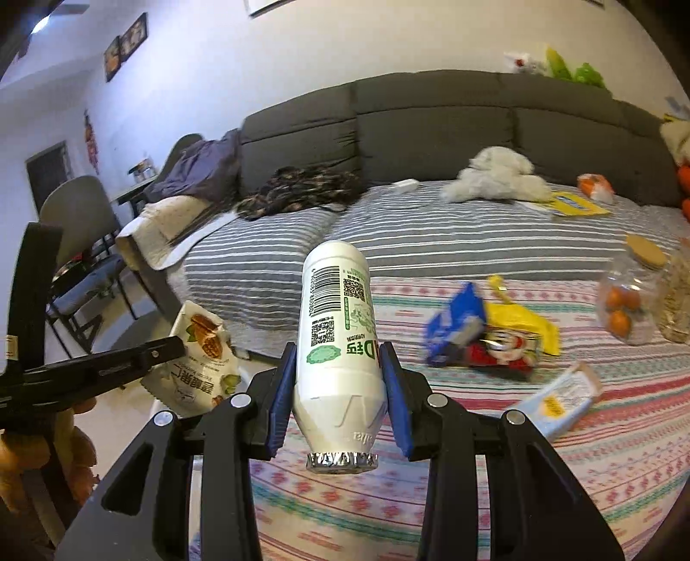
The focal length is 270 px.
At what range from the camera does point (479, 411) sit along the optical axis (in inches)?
8.82

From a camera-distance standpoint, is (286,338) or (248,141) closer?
(286,338)

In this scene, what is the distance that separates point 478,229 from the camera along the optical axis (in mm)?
426

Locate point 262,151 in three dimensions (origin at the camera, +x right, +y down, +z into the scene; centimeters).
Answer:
(-31.8, -55.4, 96.9)

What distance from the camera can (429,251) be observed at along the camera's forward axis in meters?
0.436

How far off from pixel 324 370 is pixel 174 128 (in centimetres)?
191.2

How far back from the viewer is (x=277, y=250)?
1.828 feet

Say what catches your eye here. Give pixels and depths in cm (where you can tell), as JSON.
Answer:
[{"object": "grey sofa bed", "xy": [431, 125], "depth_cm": 73.3}, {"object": "yellow book", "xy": [574, 205]}, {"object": "white plush toy", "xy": [496, 177], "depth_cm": 49.1}, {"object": "white drink bottle", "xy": [337, 328], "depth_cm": 10.5}, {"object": "pale blue box", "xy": [556, 404]}]

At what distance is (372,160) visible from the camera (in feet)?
2.772

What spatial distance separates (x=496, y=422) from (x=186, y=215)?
100.3 centimetres

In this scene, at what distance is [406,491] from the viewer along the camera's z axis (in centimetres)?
17.7

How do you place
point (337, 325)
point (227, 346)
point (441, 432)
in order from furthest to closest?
point (227, 346), point (337, 325), point (441, 432)

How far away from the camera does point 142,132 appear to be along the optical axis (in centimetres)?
135.0

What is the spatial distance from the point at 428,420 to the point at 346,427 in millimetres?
27

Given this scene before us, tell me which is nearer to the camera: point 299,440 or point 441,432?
point 441,432

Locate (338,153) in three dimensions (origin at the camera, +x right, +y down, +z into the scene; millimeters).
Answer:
(-4, -474, 871)

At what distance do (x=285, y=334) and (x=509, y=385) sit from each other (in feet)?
1.668

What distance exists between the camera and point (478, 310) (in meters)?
0.239
